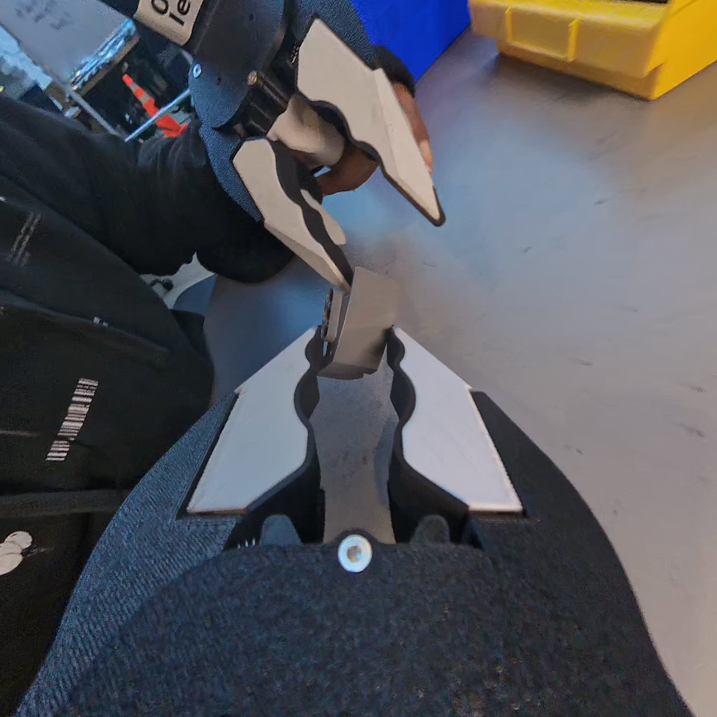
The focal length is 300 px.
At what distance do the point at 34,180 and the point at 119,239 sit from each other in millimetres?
71

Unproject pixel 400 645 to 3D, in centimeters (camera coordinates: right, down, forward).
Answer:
(0.6, 4.0, 4.2)

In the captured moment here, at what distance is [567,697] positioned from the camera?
1.49 inches

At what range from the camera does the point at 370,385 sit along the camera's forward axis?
20.7 cm

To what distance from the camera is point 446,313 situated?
0.205 m

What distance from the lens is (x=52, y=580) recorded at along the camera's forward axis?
174 mm

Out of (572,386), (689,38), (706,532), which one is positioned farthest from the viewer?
(689,38)

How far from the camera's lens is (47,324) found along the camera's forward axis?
19.4 cm

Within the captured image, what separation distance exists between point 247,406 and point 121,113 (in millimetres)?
3942

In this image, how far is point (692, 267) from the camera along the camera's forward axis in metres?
0.152

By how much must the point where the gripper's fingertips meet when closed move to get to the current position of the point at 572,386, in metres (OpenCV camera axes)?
(0.109, 0.029, 0.001)

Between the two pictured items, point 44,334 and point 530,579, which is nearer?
point 530,579

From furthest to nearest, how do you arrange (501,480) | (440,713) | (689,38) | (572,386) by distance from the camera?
(689,38)
(572,386)
(501,480)
(440,713)

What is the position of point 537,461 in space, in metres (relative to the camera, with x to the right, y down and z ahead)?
(0.043, 0.025, 0.072)

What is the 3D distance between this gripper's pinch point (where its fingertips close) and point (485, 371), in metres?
0.081

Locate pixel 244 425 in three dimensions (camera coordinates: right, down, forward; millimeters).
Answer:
(-31, 18, 81)

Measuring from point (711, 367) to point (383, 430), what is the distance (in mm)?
156

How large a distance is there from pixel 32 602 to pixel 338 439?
188 mm

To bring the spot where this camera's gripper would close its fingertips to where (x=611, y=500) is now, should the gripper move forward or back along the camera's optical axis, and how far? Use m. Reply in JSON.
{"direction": "back", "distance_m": 0.024}

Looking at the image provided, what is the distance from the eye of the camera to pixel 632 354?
5.82 inches

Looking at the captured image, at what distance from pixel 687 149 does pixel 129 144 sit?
455mm

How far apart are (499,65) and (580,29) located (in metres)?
0.124

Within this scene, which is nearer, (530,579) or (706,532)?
(530,579)

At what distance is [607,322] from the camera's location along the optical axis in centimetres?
15.9

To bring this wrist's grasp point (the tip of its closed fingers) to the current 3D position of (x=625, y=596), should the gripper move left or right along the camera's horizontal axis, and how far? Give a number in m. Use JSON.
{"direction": "right", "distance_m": 0.044}

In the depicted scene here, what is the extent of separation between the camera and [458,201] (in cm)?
24.6
